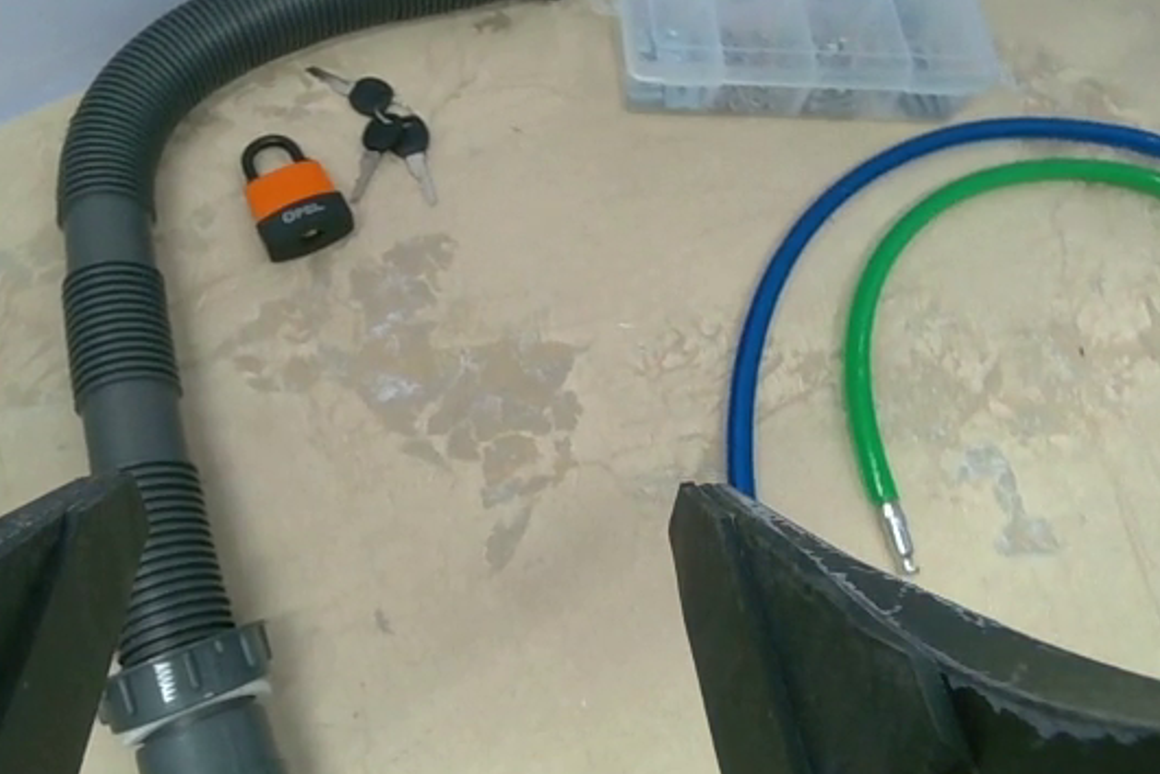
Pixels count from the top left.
**Find the depth of the padlock at <293, 197>. Answer in a sentence.**
Measured from the camera, the padlock at <293, 197> is 46.8 centimetres away.

**The hose at <184, 694> or the key at <383, 125>, which one's closer? Answer in a sentence.**
Checking the key at <383, 125> against the hose at <184, 694>, the one with less depth is the hose.

**Would you mind estimating how wide the padlock at <293, 197> is? Answer in a sentence.**
The padlock at <293, 197> is approximately 4.1 centimetres in width.

